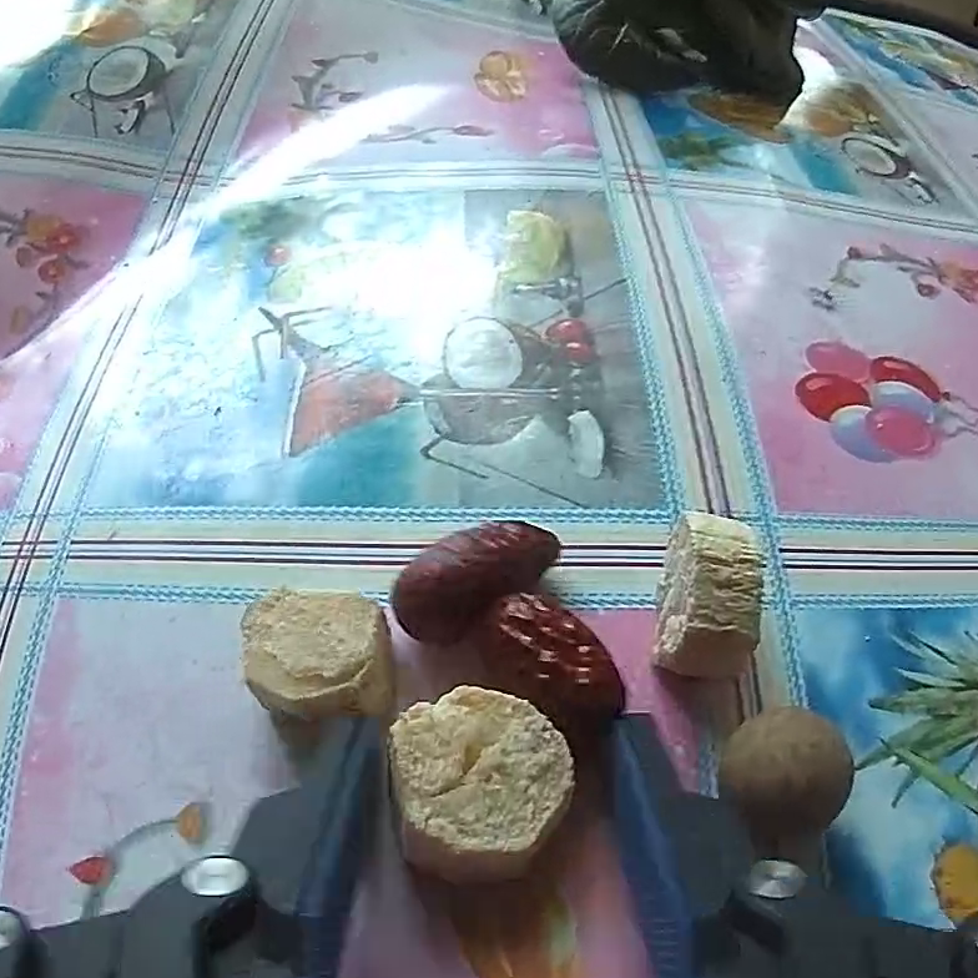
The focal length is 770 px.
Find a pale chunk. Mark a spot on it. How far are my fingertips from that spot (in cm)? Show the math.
Where the fingertips would meet: pixel (488, 755), depth ≈ 13.1 cm
Pale chunk: pixel (482, 801), depth ≈ 10.8 cm
Forward = object depth - fingertip depth = 10.8 - 13.1 = -2.3 cm
Right of the fingertips ≈ -0.1 cm
Down from the fingertips ≈ 0.1 cm
Distance = √(forward² + right² + down²) = √((-2.3)² + (-0.1)² + 0.1²) = 2.3 cm
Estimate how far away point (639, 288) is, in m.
0.194
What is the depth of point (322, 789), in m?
0.098
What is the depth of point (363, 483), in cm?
15.8
